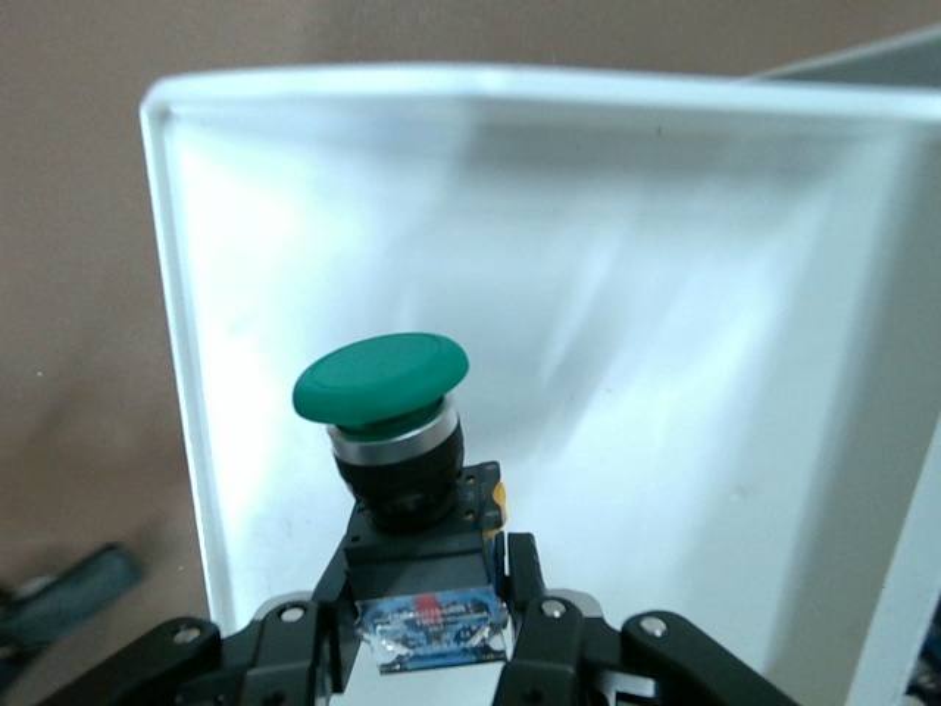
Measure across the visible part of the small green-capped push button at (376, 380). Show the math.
Real span ≈ 4.0 cm
Edges: (294, 407), (464, 352)
Span in the image = sqrt((464 - 294)^2 + (407 - 352)^2) = 179 px
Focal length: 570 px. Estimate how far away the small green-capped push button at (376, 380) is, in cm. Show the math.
Depth = focal length * real span / span in the image = 570 * 4.0 / 179 = 12.7 cm
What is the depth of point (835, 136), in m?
0.222
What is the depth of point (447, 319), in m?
0.239
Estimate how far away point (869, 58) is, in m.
0.242
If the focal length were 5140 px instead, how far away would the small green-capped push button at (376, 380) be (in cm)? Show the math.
Depth = focal length * real span / span in the image = 5140 * 4.0 / 179 = 114.9 cm
